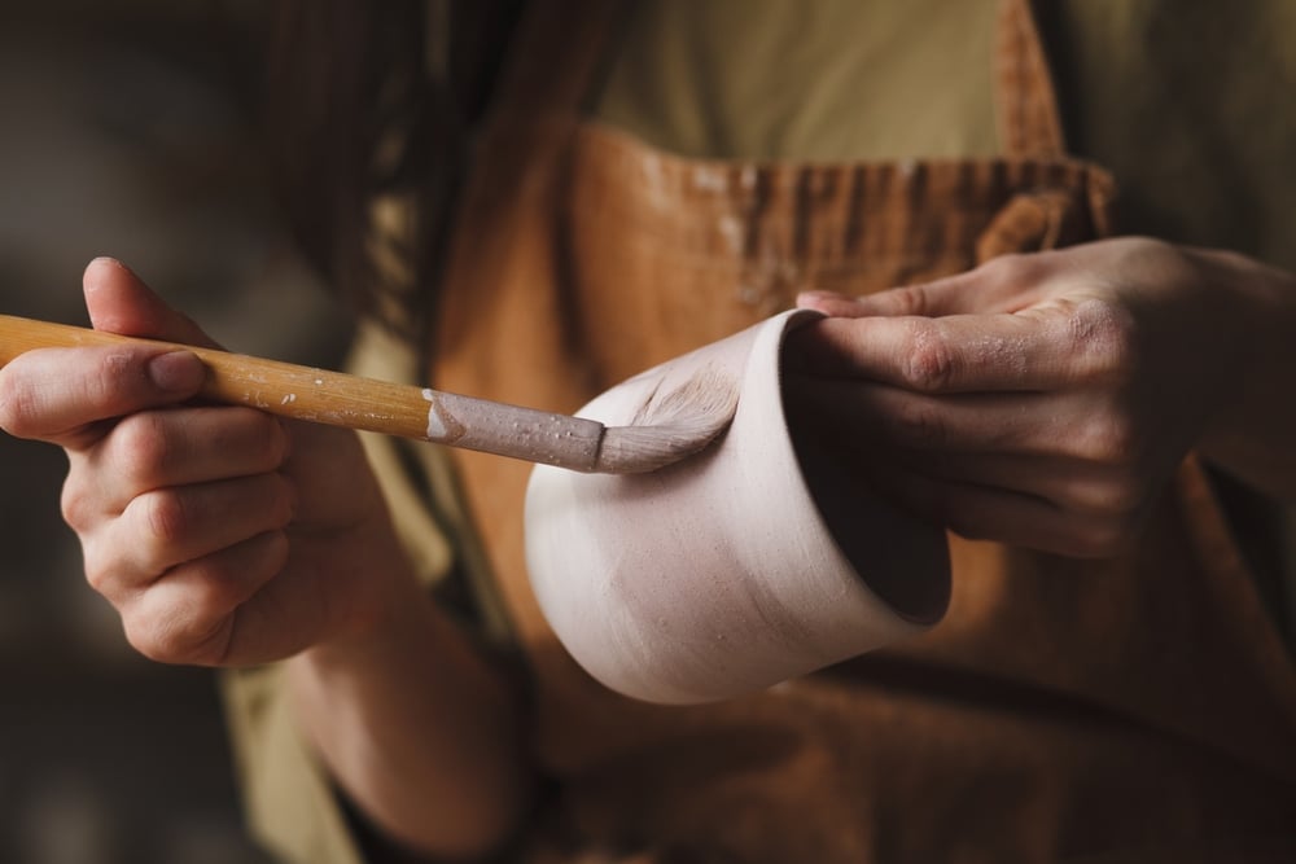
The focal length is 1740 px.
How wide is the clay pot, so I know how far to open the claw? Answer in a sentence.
That'd be about 86 mm.
